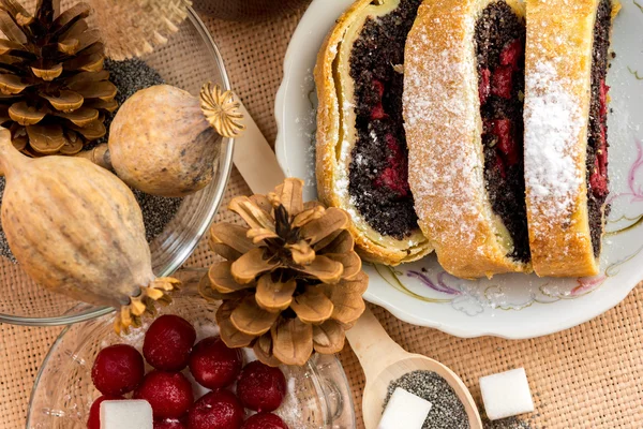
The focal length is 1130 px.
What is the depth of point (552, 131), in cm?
35.5
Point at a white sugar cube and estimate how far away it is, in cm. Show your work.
Position in the image: (506, 394)
Opposite edges: (482, 400), (528, 388)
Apparent span = √((528 − 482)² + (400 − 388)²) = 48 px
Physical span ≈ 1.7 cm
Depth = focal length × physical span / apparent span = 1130 × 1.7 / 48 = 40.0 cm
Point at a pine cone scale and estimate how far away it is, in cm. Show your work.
Position in the image: (252, 317)
Opposite edges: (233, 311), (272, 324)
Apparent span = √((272 − 233)² + (324 − 311)²) = 41 px
Physical span ≈ 1.2 cm
Depth = focal length × physical span / apparent span = 1130 × 1.2 / 41 = 33.1 cm
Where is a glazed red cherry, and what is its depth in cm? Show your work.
Position in the image: (166, 394)
Opposite edges: (140, 385), (191, 403)
Apparent span = √((191 − 140)² + (403 − 385)²) = 54 px
Physical span ≈ 1.7 cm
Depth = focal length × physical span / apparent span = 1130 × 1.7 / 54 = 35.6 cm
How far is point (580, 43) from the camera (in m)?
0.355
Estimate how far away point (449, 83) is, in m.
0.358
